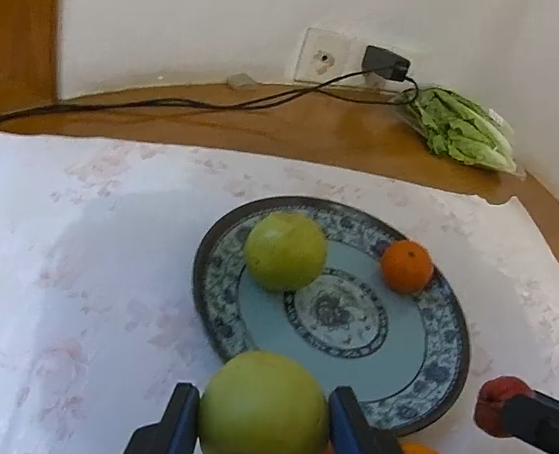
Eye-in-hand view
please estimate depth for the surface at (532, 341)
Somewhere near 10.3 in.

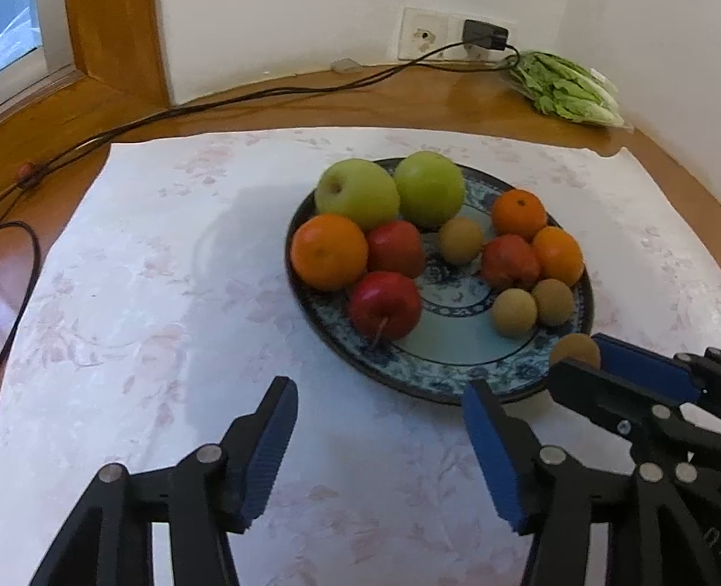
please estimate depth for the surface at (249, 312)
Somewhere near 6.8 in.

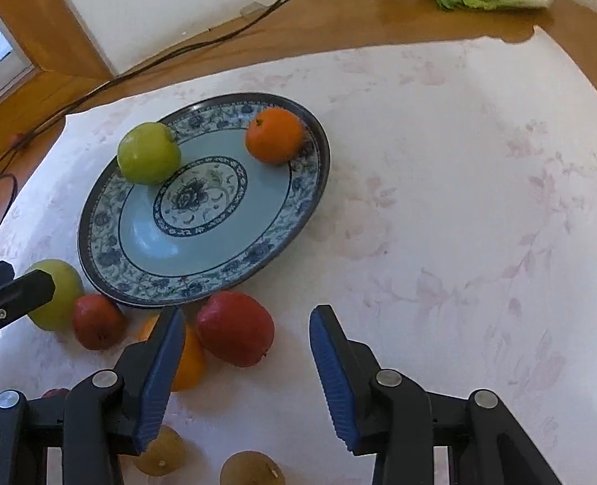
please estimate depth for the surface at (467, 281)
Somewhere near 5.7 in.

